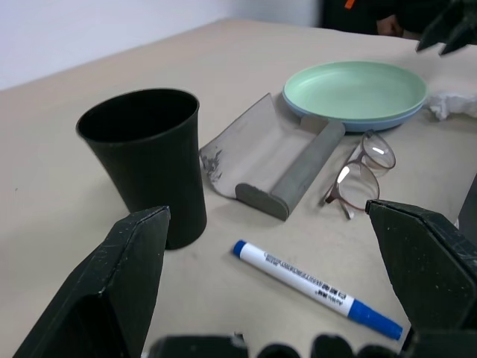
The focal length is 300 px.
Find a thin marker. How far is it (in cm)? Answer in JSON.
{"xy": [315, 289], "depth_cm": 19.9}
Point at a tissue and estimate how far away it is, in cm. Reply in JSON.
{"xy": [444, 104], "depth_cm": 36.4}
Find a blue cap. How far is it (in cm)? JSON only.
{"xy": [360, 313], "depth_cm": 18.6}
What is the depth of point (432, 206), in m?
0.261
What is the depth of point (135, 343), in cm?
6.8
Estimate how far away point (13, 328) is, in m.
0.205
